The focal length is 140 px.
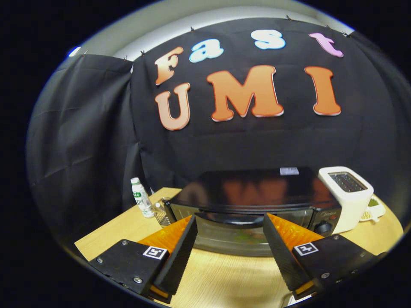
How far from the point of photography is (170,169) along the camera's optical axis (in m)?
0.880

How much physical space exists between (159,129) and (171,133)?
0.337 feet

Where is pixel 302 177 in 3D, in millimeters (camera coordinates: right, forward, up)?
(209, 247, -59)

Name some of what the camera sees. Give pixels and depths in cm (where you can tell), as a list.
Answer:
- black toaster oven (248, 192): 24.1 cm
- small bottle (141, 197): 46.1 cm
- white toaster (346, 197)
- wooden desk (223, 278)

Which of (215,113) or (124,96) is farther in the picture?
(124,96)

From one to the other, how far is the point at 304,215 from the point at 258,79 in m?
0.625

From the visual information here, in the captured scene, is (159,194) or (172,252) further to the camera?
(159,194)

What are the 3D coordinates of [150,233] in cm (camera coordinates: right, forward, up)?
(-20.4, 38.3, -30.7)

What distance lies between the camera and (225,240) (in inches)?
9.26

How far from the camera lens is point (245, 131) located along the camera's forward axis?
0.607 metres

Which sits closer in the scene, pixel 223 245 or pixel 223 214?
pixel 223 214

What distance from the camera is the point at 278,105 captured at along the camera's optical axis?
51.0 centimetres

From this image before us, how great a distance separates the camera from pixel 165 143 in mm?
845

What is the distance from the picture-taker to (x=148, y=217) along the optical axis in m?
0.472

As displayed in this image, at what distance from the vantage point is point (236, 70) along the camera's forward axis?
550mm

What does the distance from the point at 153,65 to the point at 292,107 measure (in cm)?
95.8

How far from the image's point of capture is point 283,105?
50.1 centimetres

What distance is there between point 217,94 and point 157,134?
0.466 metres
